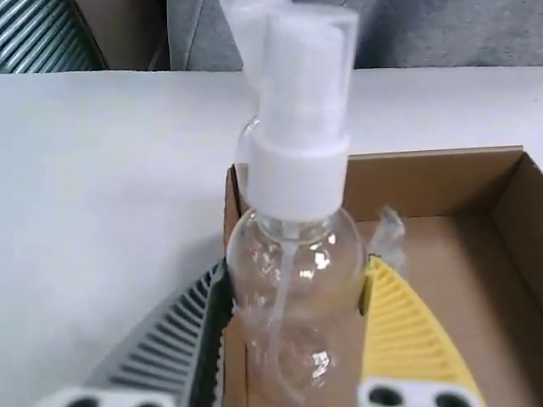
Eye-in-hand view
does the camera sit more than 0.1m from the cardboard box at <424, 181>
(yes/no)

yes

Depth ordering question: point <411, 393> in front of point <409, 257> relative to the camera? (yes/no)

yes

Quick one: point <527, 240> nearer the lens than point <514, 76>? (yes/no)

yes

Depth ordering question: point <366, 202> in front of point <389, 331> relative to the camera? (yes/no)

no

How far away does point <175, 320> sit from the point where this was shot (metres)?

Maybe 0.099m.

